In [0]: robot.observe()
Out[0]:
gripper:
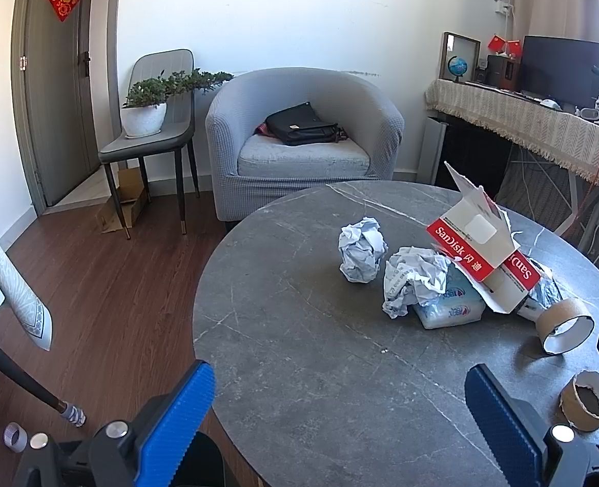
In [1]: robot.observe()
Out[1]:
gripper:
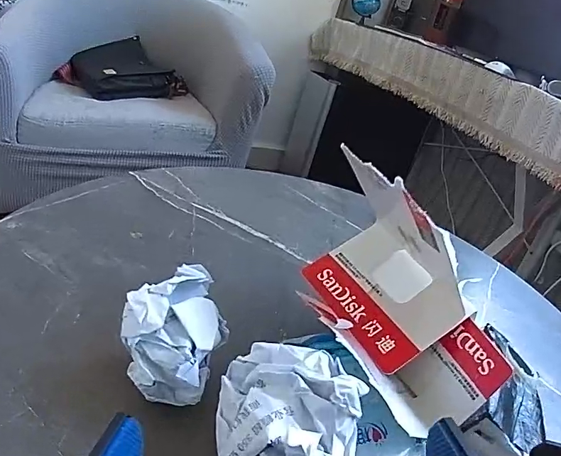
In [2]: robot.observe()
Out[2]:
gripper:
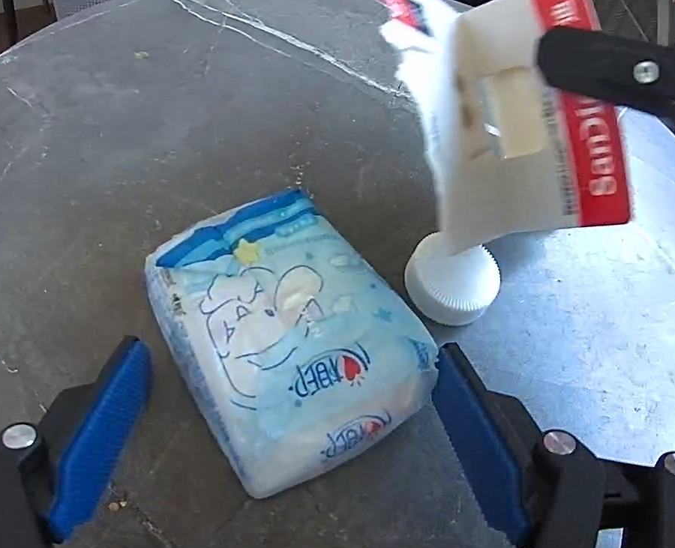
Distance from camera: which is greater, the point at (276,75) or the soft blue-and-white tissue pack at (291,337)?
The point at (276,75)
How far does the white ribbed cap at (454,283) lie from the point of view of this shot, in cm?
13.9 cm
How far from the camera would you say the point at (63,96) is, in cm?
17.2 cm
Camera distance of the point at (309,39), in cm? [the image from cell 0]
136.4 cm
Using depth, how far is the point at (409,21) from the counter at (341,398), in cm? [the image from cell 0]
180.7 cm
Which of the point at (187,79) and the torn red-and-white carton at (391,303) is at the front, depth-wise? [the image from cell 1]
The torn red-and-white carton at (391,303)
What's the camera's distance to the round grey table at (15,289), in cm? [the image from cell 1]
19.2 cm
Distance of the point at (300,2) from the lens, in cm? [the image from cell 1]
152.0 cm
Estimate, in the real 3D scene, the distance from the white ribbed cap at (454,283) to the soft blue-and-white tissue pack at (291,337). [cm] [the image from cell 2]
5.7 cm
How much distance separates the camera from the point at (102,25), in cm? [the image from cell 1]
120.0 cm
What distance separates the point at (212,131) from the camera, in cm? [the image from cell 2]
17.3 cm
